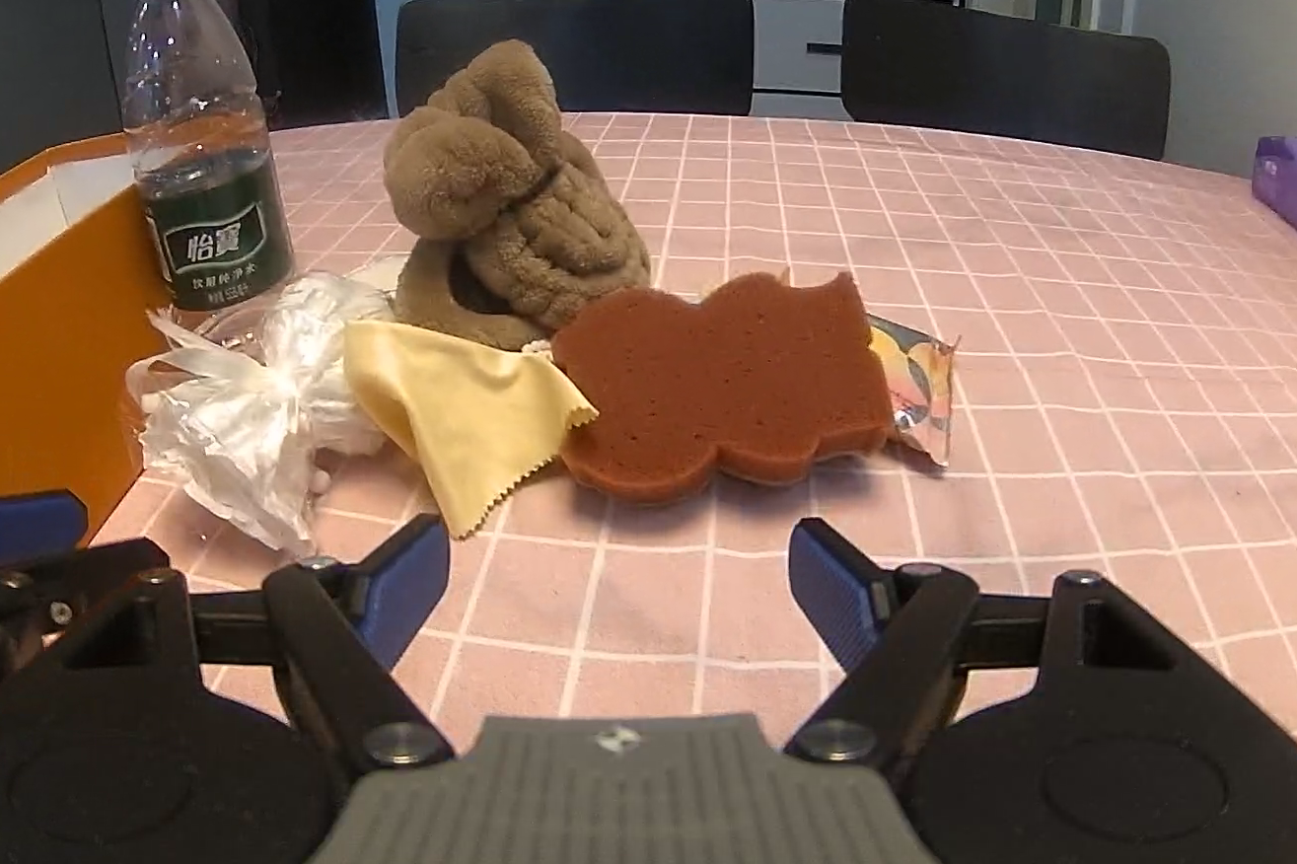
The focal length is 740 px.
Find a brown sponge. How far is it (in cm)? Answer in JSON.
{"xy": [761, 380], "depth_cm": 25.7}
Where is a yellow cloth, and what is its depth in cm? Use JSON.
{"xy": [482, 416], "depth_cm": 27.4}
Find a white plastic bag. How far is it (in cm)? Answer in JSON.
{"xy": [236, 425], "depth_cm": 22.8}
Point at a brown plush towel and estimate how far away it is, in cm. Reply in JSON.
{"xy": [521, 229], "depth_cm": 28.0}
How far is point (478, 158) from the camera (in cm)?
25.3
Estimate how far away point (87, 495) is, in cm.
25.3
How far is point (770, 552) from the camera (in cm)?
25.2
